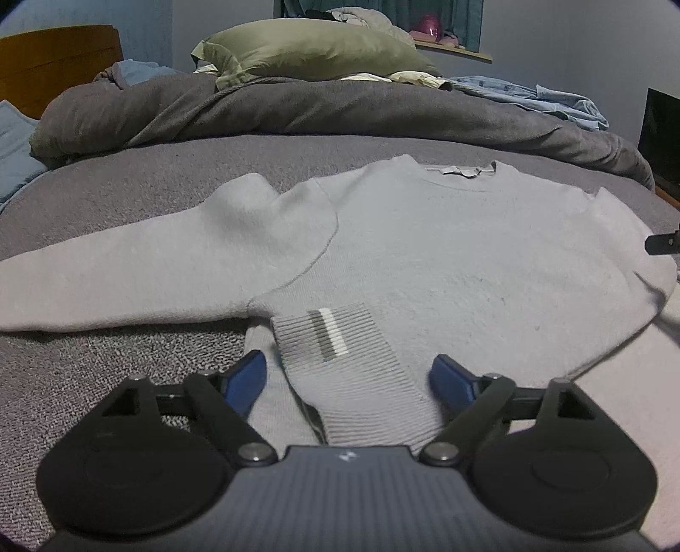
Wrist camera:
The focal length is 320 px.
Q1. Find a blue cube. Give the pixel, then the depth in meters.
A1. Not in view

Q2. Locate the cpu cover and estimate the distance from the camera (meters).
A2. Can't see any cpu cover

Q3. Where in the image do you see a grey bed cover, and how far from the camera (in meters)?
A3. <127, 360>, 0.170 metres

Q4. nearer the camera? the point at <389, 183> or the point at <444, 307>
A4. The point at <444, 307>

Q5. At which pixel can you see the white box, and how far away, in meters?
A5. Not found

Q6. Point to a ribbed cuff.
A6. <340, 352>

Q7. Find the distance between the light grey knitted sweater at <446, 237> and the point at <451, 325>. Give it in meters.
A7. 0.117 metres

Q8. At what distance from the camera does the point at <188, 59> appear? Give it in meters.
A8. 1.810 metres

Q9. Give the pixel coordinates of the olive pillow.
A9. <314, 51>

